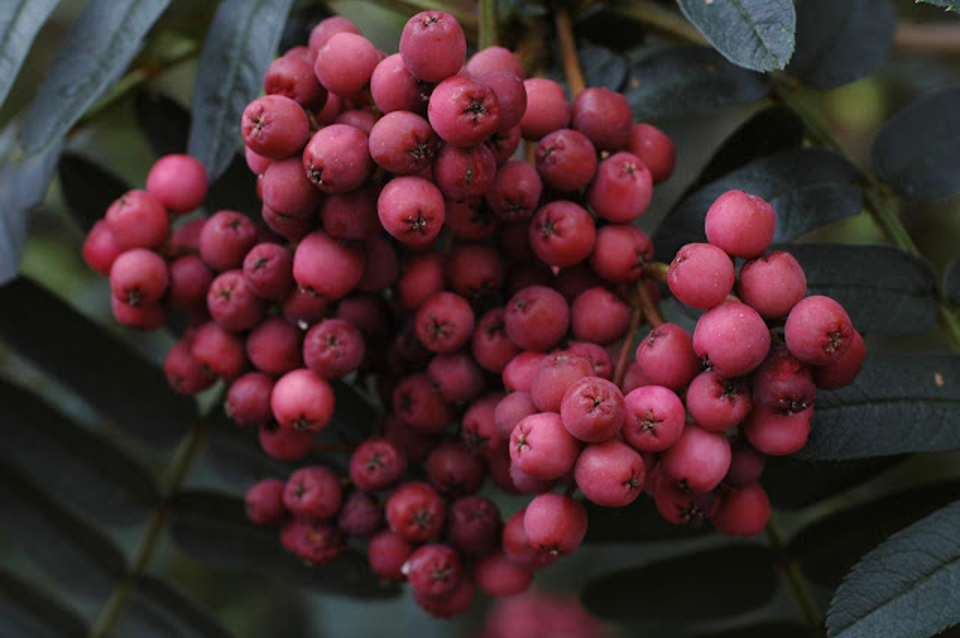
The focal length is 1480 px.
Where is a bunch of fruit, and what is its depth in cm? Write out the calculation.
Pixel: (468, 312)
Endpoints: (120, 198), (804, 427)
Span in the image = sqrt((804 - 120)^2 + (427 - 198)^2) = 721 px
Physical span ≈ 8.7 cm
Depth = focal length * physical span / span in the image = 1480 * 8.7 / 721 = 17.9 cm
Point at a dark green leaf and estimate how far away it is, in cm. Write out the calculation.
Pixel: (260, 548)
Endpoints: (176, 515), (395, 593)
Span in the image = sqrt((395 - 176)^2 + (593 - 515)^2) = 232 px
Physical span ≈ 3.7 cm
Depth = focal length * physical span / span in the image = 1480 * 3.7 / 232 = 23.6 cm
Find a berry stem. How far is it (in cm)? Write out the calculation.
Pixel: (569, 53)
Endpoints: (561, 8), (576, 95)
Span in the image = sqrt((576 - 561)^2 + (95 - 8)^2) = 88 px
Physical span ≈ 1.2 cm
Depth = focal length * physical span / span in the image = 1480 * 1.2 / 88 = 20.2 cm
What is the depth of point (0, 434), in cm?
22.7
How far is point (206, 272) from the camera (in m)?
0.191
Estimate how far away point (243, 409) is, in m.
0.186
